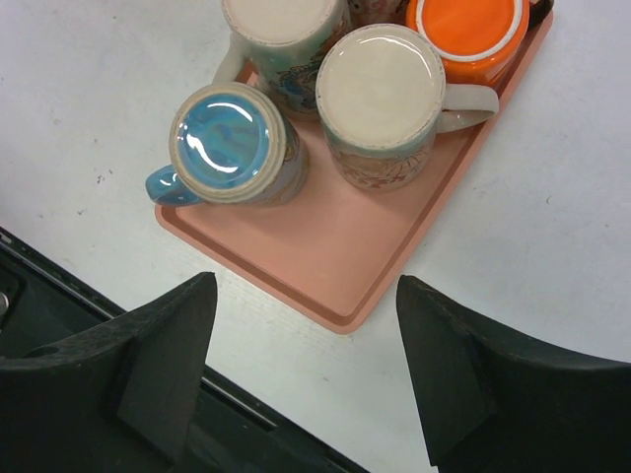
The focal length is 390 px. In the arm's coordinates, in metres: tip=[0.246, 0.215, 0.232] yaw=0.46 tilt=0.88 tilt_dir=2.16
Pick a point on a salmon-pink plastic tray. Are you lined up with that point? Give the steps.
Salmon-pink plastic tray: pixel (327, 251)
Where the gripper would land, going straight down: (346, 256)
Error right in the picture: about -0.018 m
Error up in the picture: about 0.004 m
Picture right, in the arm's axes = (cos(yaw), sin(yaw)) = (cos(0.46), sin(0.46)) = (0.896, 0.444)
Picture up, in the arm's axes = (-sin(yaw), cos(yaw)) = (-0.444, 0.896)
Move = error right * picture right + error up * picture up = -0.018 * (0.896, 0.444) + 0.004 * (-0.444, 0.896) = (-0.018, -0.004) m
New position = tip + move = (0.246, 0.215) + (-0.018, -0.004) = (0.228, 0.211) m
Distance to move = sqrt((-0.018)^2 + (-0.004)^2) = 0.018 m
Lined up (within 0.02 m)? 0.018 < 0.02, so yes
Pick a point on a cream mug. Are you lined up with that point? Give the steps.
Cream mug: pixel (386, 99)
Where the gripper would land, going straight down: (346, 256)
Error right in the picture: about 0.032 m
Error up in the picture: about 0.097 m
Picture right, in the arm's axes = (cos(yaw), sin(yaw)) = (cos(0.46), sin(0.46)) = (0.896, 0.444)
Picture up, in the arm's axes = (-sin(yaw), cos(yaw)) = (-0.444, 0.896)
Move = error right * picture right + error up * picture up = 0.032 * (0.896, 0.444) + 0.097 * (-0.444, 0.896) = (-0.014, 0.101) m
New position = tip + move = (0.246, 0.215) + (-0.014, 0.101) = (0.232, 0.316) m
Distance to move = sqrt((-0.014)^2 + 0.101^2) = 0.102 m
Lined up (within 0.02 m)? 0.102 >= 0.02, so no
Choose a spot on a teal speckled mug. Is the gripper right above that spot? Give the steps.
Teal speckled mug: pixel (238, 153)
Where the gripper would land, going straight down: (346, 256)
Error right in the picture: about -0.066 m
Error up in the picture: about 0.075 m
Picture right, in the arm's axes = (cos(yaw), sin(yaw)) = (cos(0.46), sin(0.46)) = (0.896, 0.444)
Picture up, in the arm's axes = (-sin(yaw), cos(yaw)) = (-0.444, 0.896)
Move = error right * picture right + error up * picture up = -0.066 * (0.896, 0.444) + 0.075 * (-0.444, 0.896) = (-0.092, 0.038) m
New position = tip + move = (0.246, 0.215) + (-0.092, 0.038) = (0.154, 0.253) m
Distance to move = sqrt((-0.092)^2 + 0.038^2) = 0.100 m
Lined up (within 0.02 m)? 0.100 >= 0.02, so no
